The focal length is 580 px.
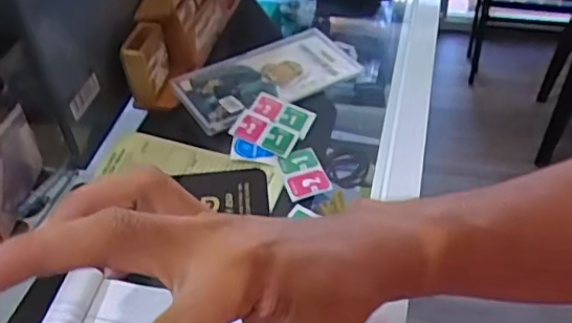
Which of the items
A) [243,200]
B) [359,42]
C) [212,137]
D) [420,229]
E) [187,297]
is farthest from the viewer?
[359,42]

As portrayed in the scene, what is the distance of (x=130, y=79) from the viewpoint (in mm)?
512

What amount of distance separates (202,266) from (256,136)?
27.1 cm

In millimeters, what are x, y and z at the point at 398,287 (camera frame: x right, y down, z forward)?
(56, 62, 288)

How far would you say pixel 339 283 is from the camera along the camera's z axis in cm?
25.2

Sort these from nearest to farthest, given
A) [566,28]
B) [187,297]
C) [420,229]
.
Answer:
[187,297], [420,229], [566,28]

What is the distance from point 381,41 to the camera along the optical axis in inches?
40.28

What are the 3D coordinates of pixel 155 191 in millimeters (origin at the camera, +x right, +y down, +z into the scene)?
(-56, 13, 250)

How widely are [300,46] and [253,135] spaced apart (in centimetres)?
13.7

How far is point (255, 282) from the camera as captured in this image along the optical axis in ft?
0.754

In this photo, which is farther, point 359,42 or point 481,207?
point 359,42

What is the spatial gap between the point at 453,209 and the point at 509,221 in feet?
0.111

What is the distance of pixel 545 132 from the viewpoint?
201.9 cm

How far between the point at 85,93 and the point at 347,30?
2.167 feet

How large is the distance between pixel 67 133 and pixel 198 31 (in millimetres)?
176

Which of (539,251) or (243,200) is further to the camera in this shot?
(243,200)

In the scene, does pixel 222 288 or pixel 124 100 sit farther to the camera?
pixel 124 100

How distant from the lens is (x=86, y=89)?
1.531ft

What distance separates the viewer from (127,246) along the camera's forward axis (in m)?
0.225

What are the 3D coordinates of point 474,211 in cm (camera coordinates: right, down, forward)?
(10.0, 2.7, 31.1)

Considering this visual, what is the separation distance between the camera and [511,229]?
0.313m

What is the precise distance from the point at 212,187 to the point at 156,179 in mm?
211

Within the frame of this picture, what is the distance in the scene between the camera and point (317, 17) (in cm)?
103.4
